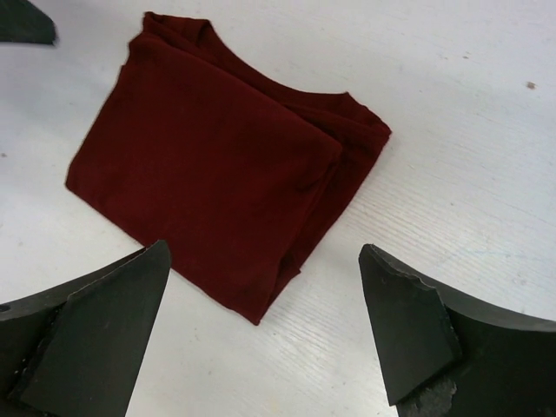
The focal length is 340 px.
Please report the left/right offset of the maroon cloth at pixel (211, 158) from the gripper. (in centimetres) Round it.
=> Estimate: 5 cm left.
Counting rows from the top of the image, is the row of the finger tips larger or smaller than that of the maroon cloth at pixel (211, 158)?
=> The row number is larger for the finger tips.
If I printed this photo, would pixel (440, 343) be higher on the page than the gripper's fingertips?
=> No.
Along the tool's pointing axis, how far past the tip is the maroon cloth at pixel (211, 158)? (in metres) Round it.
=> It's 0.14 m.
